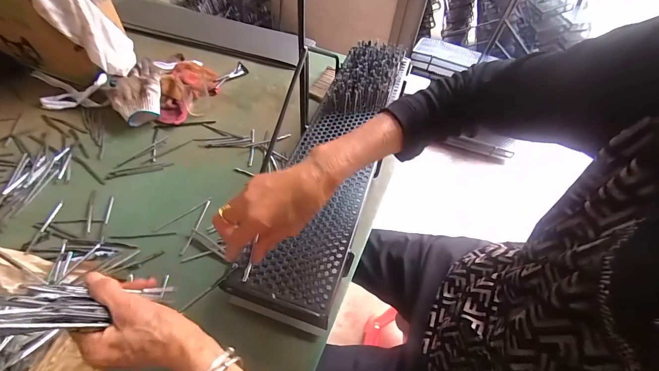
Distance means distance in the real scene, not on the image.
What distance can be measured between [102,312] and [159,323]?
0.169 ft

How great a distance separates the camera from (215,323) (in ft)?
1.37

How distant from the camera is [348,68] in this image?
61.4 centimetres

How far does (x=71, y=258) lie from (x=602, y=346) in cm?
62.4

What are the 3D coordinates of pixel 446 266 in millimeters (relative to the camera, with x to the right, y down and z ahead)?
(209, 145, 543)

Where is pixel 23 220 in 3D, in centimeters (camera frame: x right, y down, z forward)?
(-50.6, 5.8, 50.3)

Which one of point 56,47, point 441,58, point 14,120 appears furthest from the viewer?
point 441,58

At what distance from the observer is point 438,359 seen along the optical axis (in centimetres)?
39.2

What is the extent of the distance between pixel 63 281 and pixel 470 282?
58.7cm

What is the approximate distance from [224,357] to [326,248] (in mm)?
183

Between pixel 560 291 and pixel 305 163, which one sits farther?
pixel 305 163

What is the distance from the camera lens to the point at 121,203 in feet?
1.79

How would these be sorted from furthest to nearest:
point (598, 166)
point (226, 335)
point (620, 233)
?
point (226, 335)
point (598, 166)
point (620, 233)

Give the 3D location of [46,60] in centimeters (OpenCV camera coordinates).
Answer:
(-66.2, -29.4, 71.4)

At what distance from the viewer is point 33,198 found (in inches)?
20.76

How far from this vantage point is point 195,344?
0.963 ft

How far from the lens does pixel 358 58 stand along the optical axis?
63.7cm

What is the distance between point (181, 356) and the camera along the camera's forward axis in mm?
284

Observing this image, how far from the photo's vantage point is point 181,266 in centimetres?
47.4

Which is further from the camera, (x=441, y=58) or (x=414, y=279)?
(x=441, y=58)

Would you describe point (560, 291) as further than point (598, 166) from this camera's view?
No

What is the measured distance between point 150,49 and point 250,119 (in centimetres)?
37.4

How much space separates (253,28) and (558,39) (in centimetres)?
168.2
